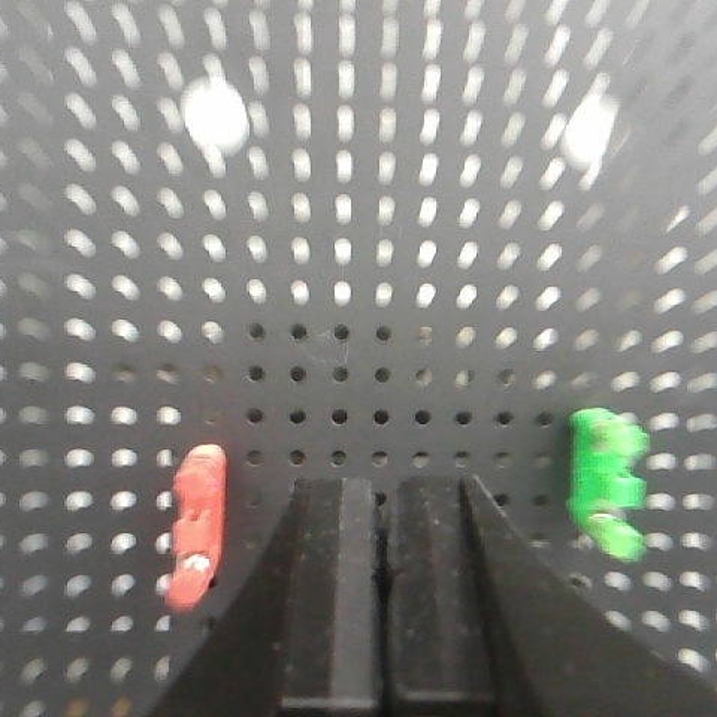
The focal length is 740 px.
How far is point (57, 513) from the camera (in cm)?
27.1
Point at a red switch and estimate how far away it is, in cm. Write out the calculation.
Position in the image: (199, 526)
Edge pixels: (191, 608), (204, 444)
Apparent size = sqrt((204 - 191)^2 + (608 - 444)^2) = 165 px
Actual size: about 5.7 cm
Depth = focal length * actual size / apparent size = 740 * 5.7 / 165 = 25.6 cm
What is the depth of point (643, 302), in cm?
28.3
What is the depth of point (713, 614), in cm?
28.9
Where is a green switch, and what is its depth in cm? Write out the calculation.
Position in the image: (608, 481)
Edge pixels: (607, 554), (609, 411)
Apparent size = sqrt((609 - 607)^2 + (554 - 411)^2) = 143 px
Actual size: about 5.0 cm
Depth = focal length * actual size / apparent size = 740 * 5.0 / 143 = 25.9 cm
